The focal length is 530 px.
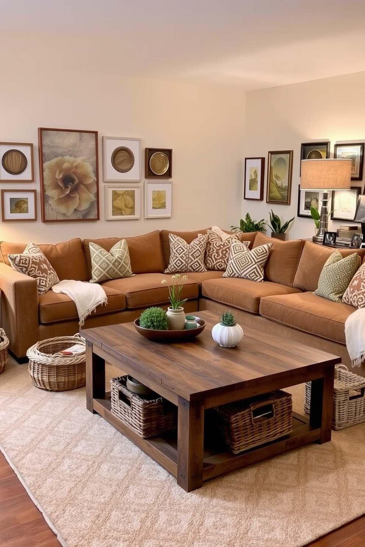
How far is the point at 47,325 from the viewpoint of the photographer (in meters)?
4.16

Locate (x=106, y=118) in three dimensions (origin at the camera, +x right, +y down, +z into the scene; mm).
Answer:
(-793, -1614, 5484)

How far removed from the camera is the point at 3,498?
240 centimetres

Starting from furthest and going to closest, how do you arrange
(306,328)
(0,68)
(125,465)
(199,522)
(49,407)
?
(0,68) → (306,328) → (49,407) → (125,465) → (199,522)

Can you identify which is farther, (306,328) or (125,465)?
(306,328)

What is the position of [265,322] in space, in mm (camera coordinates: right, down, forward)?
(692, 411, 4363)

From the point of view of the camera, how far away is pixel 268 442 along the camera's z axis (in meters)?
2.77

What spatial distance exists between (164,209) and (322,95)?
6.86 ft

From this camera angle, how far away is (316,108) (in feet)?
18.1

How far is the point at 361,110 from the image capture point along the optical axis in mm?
5055

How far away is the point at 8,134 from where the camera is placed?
493 cm

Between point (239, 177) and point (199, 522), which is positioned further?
point (239, 177)

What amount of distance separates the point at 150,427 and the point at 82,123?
3.57 metres

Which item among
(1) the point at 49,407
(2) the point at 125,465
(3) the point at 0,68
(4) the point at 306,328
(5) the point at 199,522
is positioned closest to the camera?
(5) the point at 199,522

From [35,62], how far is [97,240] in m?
1.75

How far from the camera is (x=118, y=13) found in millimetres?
3484

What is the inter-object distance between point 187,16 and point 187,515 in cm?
307

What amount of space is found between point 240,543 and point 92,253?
3.25m

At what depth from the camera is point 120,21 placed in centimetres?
366

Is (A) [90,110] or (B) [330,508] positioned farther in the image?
(A) [90,110]

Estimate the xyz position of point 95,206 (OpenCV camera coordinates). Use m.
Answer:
(-0.92, -0.71, 5.53)

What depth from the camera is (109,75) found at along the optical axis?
17.8 ft

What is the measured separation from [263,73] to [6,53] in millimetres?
2466
